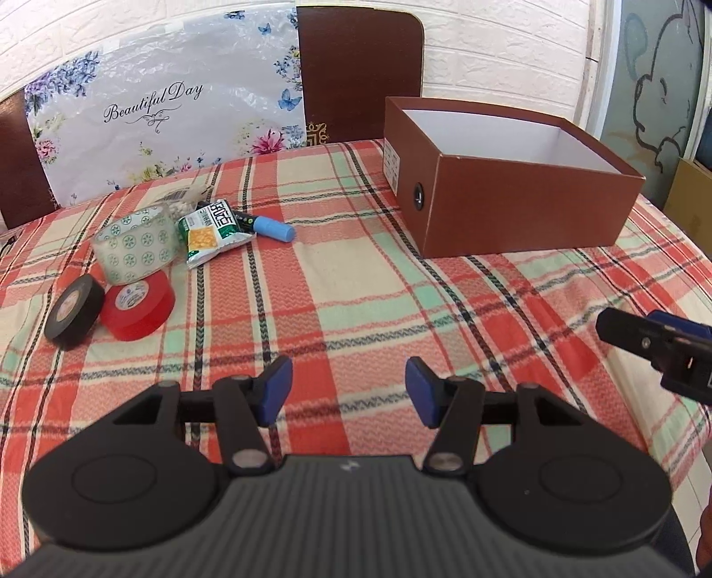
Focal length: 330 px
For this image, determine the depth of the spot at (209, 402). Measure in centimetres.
Around 8.2 cm.
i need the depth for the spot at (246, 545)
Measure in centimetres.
Around 3.9 cm.
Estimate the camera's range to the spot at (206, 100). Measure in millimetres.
Around 406 mm.
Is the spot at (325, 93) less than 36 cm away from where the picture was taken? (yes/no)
No.
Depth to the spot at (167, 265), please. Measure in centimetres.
Around 28.5 cm.
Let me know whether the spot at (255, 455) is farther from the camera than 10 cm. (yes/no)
No.
